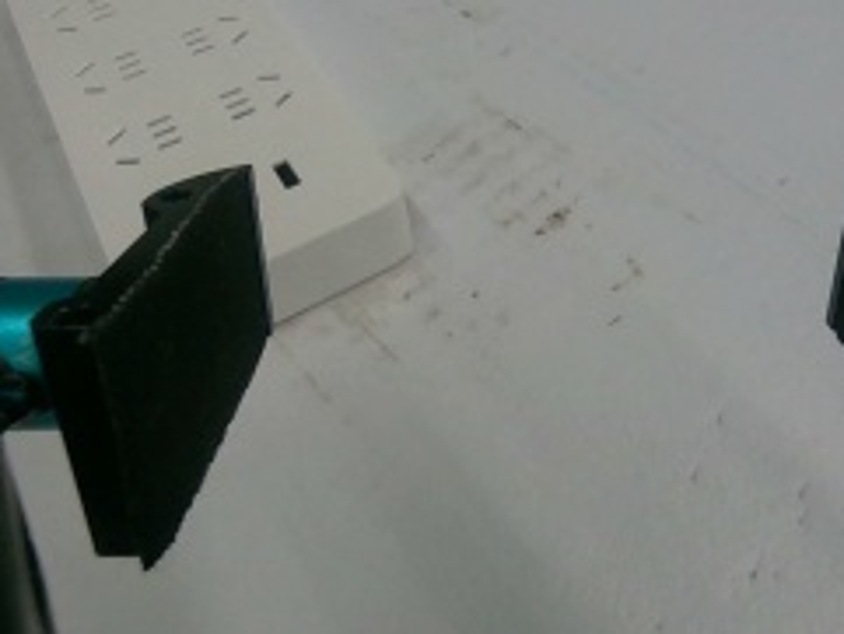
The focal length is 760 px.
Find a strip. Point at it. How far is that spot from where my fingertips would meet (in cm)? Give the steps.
Where the fingertips would meet: pixel (549, 295), depth ≈ 11.2 cm
Strip: pixel (194, 78), depth ≈ 26.6 cm
Ahead = object depth − fingertip depth = 26.6 − 11.2 = 15.4 cm
Right of the fingertips ≈ -11.2 cm
Down from the fingertips ≈ -6.7 cm
Total distance = √(ahead² + right² + down²) = √(15.4² + (-11.2)² + (-6.7)²) = 20.2 cm
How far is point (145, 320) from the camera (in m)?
0.078
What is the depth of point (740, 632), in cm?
18.1
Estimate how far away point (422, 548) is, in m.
0.194
